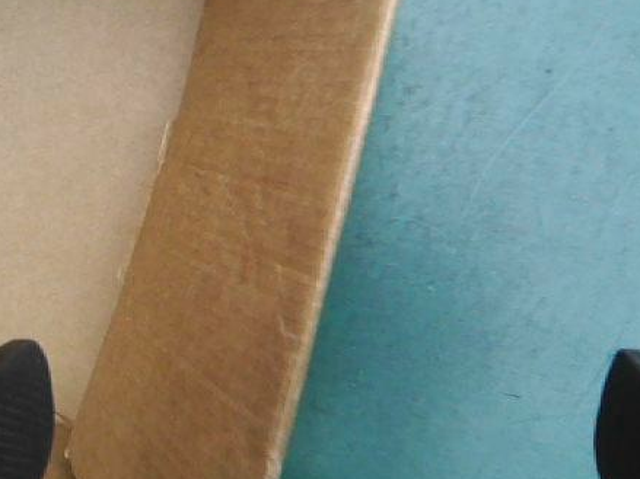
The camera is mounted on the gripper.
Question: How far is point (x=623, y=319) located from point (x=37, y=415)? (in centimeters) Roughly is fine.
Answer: 22 centimetres

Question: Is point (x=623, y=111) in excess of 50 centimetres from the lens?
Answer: no

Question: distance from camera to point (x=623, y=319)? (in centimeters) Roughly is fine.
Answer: 27 centimetres

